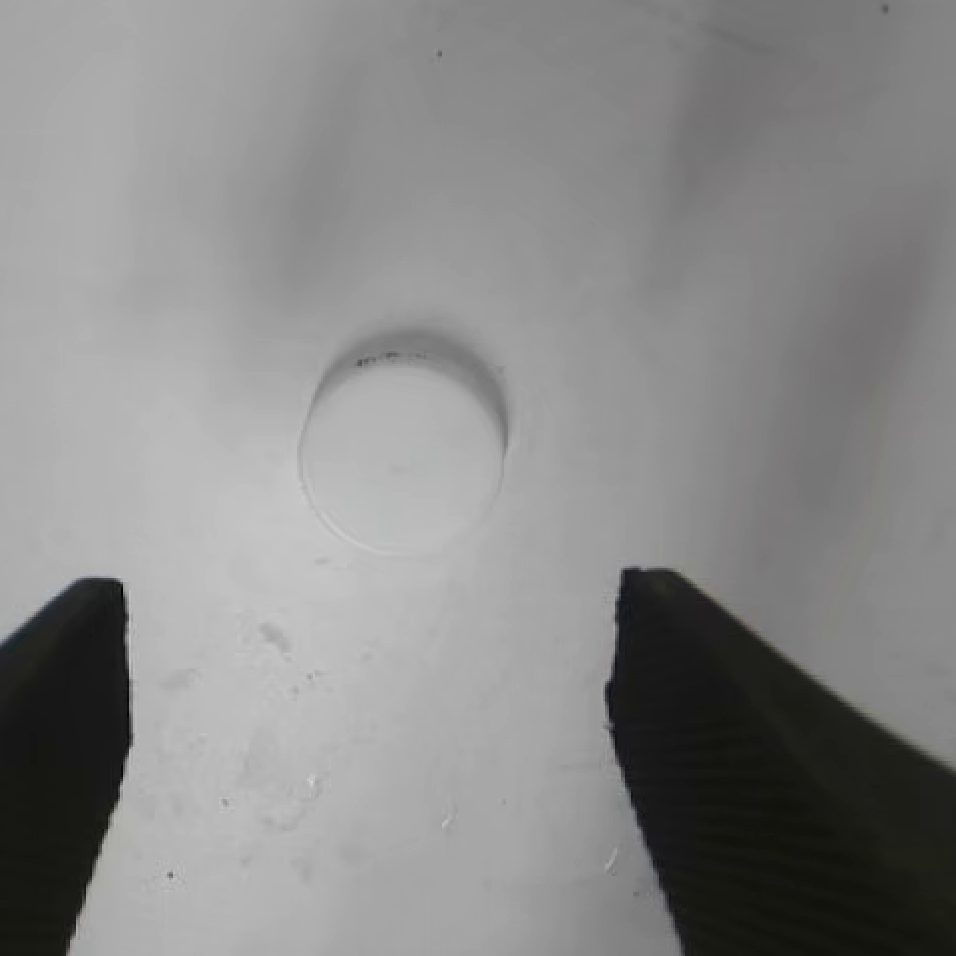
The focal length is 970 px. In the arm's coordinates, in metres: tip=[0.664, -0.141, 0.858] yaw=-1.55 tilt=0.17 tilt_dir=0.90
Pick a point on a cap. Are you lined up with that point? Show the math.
Cap: pixel (403, 451)
Going straight down, the gripper lands at: (417, 446)
Offset right in the image ≈ -0.003 m
Offset up in the image ≈ -0.001 m
Image right, in the arm's axes = (cos(yaw), sin(yaw)) = (cos(-1.55), sin(-1.55)) = (0.021, -1.000)
Image up, in the arm's axes = (-sin(yaw), cos(yaw)) = (1.000, 0.021)
Move = offset right × image right + offset up × image up = -0.003 × (0.021, -1.000) + (-0.001) × (1.000, 0.021) = (-0.001, 0.003) m
New position = tip + move = (0.664, -0.141) + (-0.001, 0.003) = (0.663, -0.138) m
Distance to move = √((-0.001)² + 0.003²) = 0.003 m
Lined up (within 0.02 m)? 0.003 < 0.02, so yes
